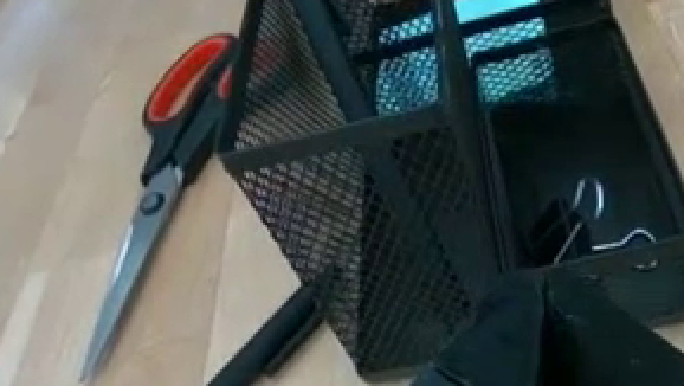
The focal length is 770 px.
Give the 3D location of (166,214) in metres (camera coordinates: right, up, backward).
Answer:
(-0.070, -0.009, -0.327)

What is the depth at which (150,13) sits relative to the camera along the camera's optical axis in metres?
0.478

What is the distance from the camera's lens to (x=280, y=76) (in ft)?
0.682

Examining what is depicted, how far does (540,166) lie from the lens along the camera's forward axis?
25.6cm

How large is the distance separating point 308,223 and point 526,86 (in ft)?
0.412

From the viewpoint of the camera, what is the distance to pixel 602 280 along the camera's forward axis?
20.1cm

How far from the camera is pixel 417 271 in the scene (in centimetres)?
20.4

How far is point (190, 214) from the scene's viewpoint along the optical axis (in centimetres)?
32.8

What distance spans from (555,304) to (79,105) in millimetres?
380

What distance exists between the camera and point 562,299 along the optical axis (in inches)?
3.57

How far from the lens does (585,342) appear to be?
78mm

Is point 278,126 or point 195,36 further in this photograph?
point 195,36

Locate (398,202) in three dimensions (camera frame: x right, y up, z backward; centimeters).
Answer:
(1.4, -0.2, -18.7)

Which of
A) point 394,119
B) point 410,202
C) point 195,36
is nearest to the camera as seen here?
point 394,119

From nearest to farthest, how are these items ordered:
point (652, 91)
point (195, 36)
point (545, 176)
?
point (545, 176), point (652, 91), point (195, 36)

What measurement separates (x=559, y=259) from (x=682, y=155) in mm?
64

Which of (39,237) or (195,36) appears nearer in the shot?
(39,237)

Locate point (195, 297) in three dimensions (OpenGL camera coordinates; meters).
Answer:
(-0.053, -0.038, -0.292)

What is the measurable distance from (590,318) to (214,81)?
12.27 inches

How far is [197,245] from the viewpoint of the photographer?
313 mm

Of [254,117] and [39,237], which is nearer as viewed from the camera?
[254,117]

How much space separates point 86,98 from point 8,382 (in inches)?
7.08

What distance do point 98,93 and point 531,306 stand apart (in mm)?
380
